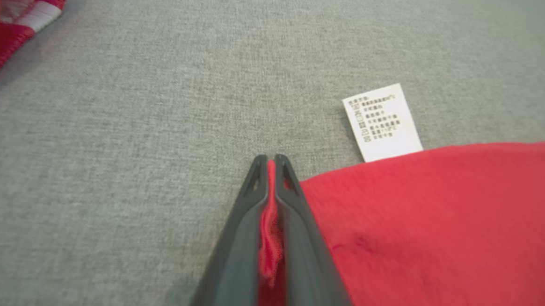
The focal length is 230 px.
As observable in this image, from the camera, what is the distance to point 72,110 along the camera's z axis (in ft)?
0.306

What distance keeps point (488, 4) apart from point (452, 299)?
0.894 feet

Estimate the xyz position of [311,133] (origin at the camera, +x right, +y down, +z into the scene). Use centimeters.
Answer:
(1.7, -0.9, 10.2)

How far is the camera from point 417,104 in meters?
0.119

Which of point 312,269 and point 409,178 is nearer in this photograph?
point 312,269

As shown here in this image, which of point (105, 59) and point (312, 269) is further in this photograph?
point (105, 59)

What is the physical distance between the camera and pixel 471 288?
3.15 inches

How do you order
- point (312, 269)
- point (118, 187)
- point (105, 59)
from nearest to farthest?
point (312, 269) → point (118, 187) → point (105, 59)

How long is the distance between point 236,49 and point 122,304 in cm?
12.0

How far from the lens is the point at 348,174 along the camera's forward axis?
0.096 metres

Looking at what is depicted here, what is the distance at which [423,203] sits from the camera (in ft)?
0.305

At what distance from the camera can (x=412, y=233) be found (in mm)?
86

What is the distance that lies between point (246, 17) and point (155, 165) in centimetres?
10.7

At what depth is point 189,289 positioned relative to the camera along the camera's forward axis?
0.071 metres

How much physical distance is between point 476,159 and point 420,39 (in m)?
0.089

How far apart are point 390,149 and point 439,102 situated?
0.163 ft

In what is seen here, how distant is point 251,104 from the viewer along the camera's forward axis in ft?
0.346

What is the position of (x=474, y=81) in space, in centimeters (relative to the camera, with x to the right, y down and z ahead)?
(12.0, -4.3, 13.5)

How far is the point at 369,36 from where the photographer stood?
0.143 m

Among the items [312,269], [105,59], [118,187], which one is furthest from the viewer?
[105,59]

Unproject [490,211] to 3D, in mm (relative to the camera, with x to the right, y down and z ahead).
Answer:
(90, 24, 95)

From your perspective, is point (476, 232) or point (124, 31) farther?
point (124, 31)

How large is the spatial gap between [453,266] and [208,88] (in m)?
0.122
